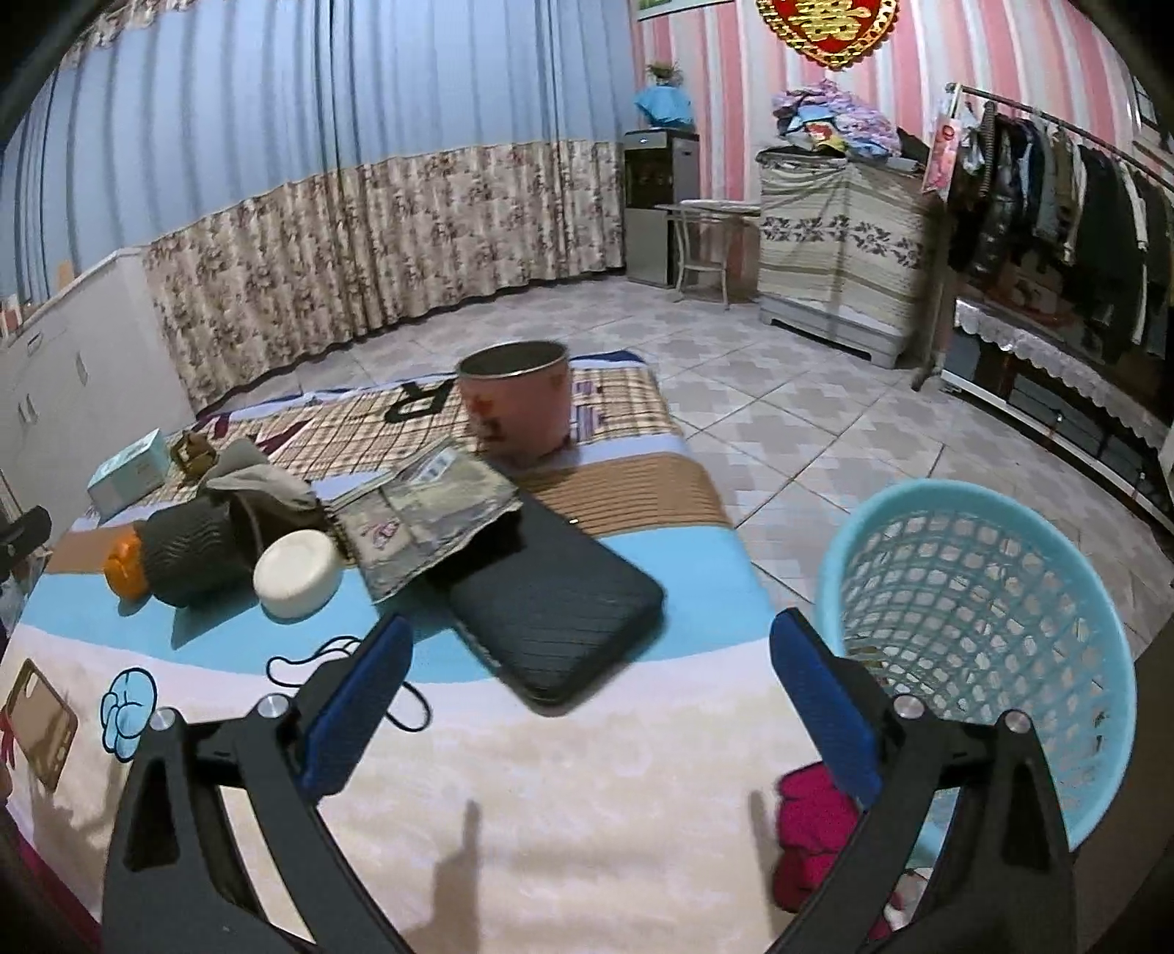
> 0.1 m wide hole, the pink cup located at (518,401) pass or not
Reply YES or NO.
YES
> the dark case located at (558,624) or the pink cup located at (518,401) nearer to camera
the dark case
> So how far away from us is the patterned pouch located at (425,517) in this picture? A rough figure will do.
0.23 m
> How far away from the viewer does the pink cloth located at (814,830) sit? A rough figure will do.
0.11 m
